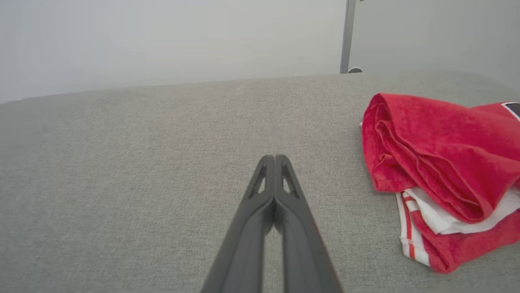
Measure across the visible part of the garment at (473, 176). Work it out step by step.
Physical size ≈ 13.0 cm
Opposite edges: (473, 108), (473, 258)
Apparent size = 258 - 108 = 150 px
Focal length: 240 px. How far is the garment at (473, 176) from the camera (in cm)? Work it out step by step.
Depth = focal length · physical size / apparent size = 240 · 13.0 / 150 = 20.8 cm
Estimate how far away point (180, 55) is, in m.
0.639
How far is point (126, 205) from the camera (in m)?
0.241
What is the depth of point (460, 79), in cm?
41.1
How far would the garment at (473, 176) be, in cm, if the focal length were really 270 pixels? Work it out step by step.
Depth = focal length · physical size / apparent size = 270 · 13.0 / 150 = 23.4 cm
